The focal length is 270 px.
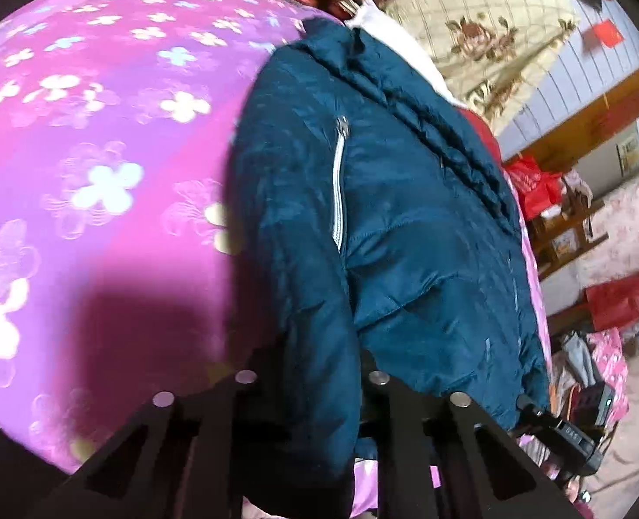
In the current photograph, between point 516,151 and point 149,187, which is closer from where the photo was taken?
point 149,187

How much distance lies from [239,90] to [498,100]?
43.67 inches

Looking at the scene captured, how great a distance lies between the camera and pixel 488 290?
0.868 ft

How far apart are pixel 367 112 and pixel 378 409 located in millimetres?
293

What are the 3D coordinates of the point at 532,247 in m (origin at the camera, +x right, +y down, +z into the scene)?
(1.147, -0.072, 1.112)

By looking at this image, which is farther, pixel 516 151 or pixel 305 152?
pixel 516 151

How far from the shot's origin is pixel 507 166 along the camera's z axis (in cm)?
123.5

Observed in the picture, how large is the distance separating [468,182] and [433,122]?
110 mm

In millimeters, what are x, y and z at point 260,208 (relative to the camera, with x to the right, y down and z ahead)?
(-29, -25, 129)

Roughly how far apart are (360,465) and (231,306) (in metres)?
0.134

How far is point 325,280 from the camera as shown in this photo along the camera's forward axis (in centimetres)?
10.8

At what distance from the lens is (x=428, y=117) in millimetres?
327

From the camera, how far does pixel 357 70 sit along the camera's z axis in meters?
0.283

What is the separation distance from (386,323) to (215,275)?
0.342 ft

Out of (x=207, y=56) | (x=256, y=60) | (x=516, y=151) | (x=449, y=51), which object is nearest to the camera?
(x=207, y=56)

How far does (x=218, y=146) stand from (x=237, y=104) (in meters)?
0.061

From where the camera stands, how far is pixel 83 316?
0.292 ft

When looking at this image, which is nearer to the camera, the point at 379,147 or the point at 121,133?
the point at 121,133

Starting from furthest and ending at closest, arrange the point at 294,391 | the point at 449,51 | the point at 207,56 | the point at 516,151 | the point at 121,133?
the point at 516,151
the point at 449,51
the point at 207,56
the point at 121,133
the point at 294,391

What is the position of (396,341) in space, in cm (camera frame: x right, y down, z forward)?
(4.7, 5.0, 15.5)

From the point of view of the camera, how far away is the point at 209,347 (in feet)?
0.403

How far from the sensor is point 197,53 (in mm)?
202

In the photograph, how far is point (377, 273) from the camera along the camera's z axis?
16.6cm
